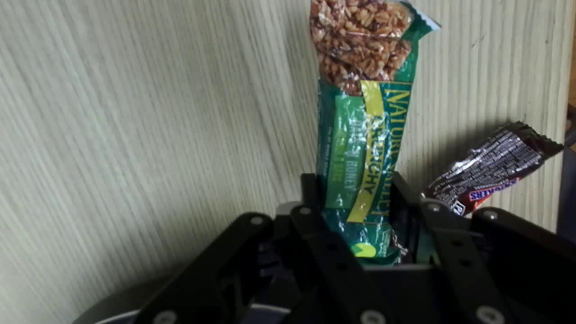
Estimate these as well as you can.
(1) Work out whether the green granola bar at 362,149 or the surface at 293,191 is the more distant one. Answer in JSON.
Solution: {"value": "surface at 293,191"}
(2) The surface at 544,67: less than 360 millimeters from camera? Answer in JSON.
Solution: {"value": true}
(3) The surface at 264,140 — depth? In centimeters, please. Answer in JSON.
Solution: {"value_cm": 20.6}
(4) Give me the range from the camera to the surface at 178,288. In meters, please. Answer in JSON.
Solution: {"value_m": 0.087}
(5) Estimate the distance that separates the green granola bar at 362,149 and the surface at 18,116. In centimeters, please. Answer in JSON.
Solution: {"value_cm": 19.8}
